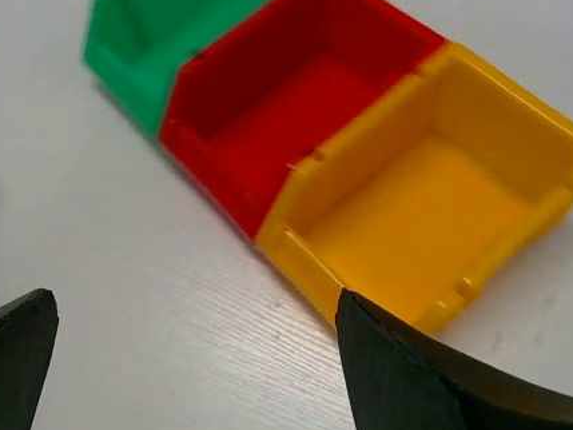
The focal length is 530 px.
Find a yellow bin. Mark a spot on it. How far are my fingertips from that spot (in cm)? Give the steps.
Where the fingertips would meet: at (196, 301), depth ≈ 14.9 cm
Yellow bin: at (456, 171), depth ≈ 38.1 cm
Forward = object depth - fingertip depth = 38.1 - 14.9 = 23.2 cm
Right of the fingertips ≈ 18.0 cm
Down from the fingertips ≈ -6.9 cm
Total distance = sqrt(forward^2 + right^2 + down^2) = sqrt(23.2^2 + 18.0^2 + (-6.9)^2) = 30.2 cm
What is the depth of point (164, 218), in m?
0.418
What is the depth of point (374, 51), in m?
0.396
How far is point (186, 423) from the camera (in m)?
0.350
